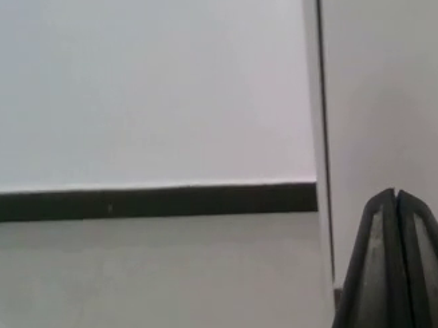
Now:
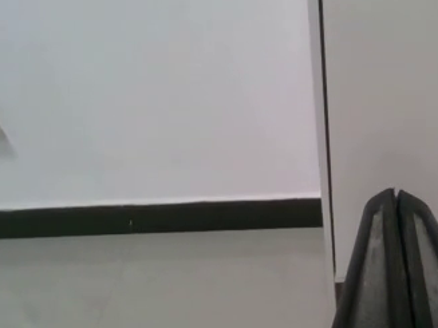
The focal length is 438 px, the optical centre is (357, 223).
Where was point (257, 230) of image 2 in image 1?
[249, 216]
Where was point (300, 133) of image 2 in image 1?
[295, 111]
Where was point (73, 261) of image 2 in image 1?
[47, 250]
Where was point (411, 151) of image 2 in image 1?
[425, 153]
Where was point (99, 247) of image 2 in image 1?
[76, 233]
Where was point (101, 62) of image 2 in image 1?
[59, 29]
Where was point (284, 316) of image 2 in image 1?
[278, 314]
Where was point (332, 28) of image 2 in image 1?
[332, 5]
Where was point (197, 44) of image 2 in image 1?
[172, 9]
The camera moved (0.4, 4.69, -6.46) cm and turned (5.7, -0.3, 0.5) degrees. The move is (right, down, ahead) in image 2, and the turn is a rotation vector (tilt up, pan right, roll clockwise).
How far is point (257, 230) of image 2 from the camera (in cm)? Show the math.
In image 1: (249, 216)
Lens distortion: small
Without the rotation = (249, 216) rotated by (-5.7, 0.3, -0.5) degrees = (251, 261)
Shift in y = 261 − 230 = 31 px
Pixels from centre = 261 − 223 = 38 px
Depth = (focal length × move down − pixels from centre × move ahead) / shift = (438 × 4.69 − 38 × (-6.46)) / 31 = (2054.22 − (-245.48)) / 31 = 2299.7 / 31 = 74.2 cm
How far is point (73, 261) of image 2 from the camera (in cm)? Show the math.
In image 1: (47, 250)
Lens distortion: small
Without the rotation = (47, 250) rotated by (-5.7, 0.3, -0.5) degrees = (47, 297)
Shift in y = 297 − 261 = 36 px
Pixels from centre = 297 − 223 = 74 px
Depth = (focal length × move down − pixels from centre × move ahead) / shift = (438 × 4.69 − 74 × (-6.46)) / 36 = (2054.22 − (-478.04)) / 36 = 2532.26 / 36 = 70.3 cm
